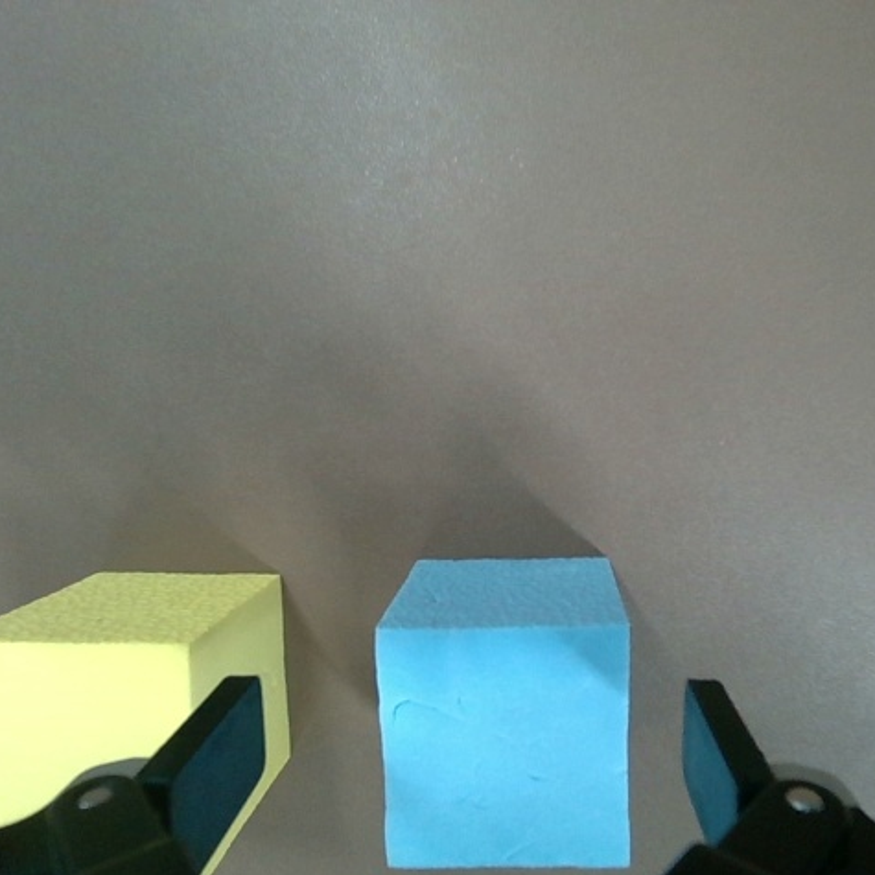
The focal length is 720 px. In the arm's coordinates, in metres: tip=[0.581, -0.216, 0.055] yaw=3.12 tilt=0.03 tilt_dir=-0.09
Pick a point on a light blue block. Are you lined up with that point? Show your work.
Light blue block: pixel (505, 728)
Going straight down, the gripper lands at: (474, 715)
Error right in the picture ≈ 0.007 m
Error up in the picture ≈ -0.004 m
Picture right, in the arm's axes = (cos(yaw), sin(yaw)) = (cos(3.12), sin(3.12)) = (-1.000, 0.022)
Picture up, in the arm's axes = (-sin(yaw), cos(yaw)) = (-0.022, -1.000)
Move = error right × picture right + error up × picture up = 0.007 × (-1.000, 0.022) + (-0.004) × (-0.022, -1.000) = (-0.007, 0.004) m
New position = tip + move = (0.581, -0.216) + (-0.007, 0.004) = (0.574, -0.212) m
Distance to move = √((-0.007)² + 0.004²) = 0.008 m
Lined up (within 0.02 m)? 0.008 < 0.02, so yes
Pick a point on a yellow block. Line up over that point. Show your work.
Yellow block: pixel (89, 689)
Going straight down, the gripper lands at: (474, 715)
Error right in the picture ≈ -0.091 m
Error up in the picture ≈ 0.007 m
Picture right, in the arm's axes = (cos(yaw), sin(yaw)) = (cos(3.12), sin(3.12)) = (-1.000, 0.022)
Picture up, in the arm's axes = (-sin(yaw), cos(yaw)) = (-0.022, -1.000)
Move = error right × picture right + error up × picture up = -0.091 × (-1.000, 0.022) + 0.007 × (-0.022, -1.000) = (0.091, -0.009) m
New position = tip + move = (0.581, -0.216) + (0.091, -0.009) = (0.672, -0.225) m
Distance to move = √(0.091² + (-0.009)²) = 0.091 m
Already lined up (within 0.02 m)? 0.091 ≥ 0.02, so no
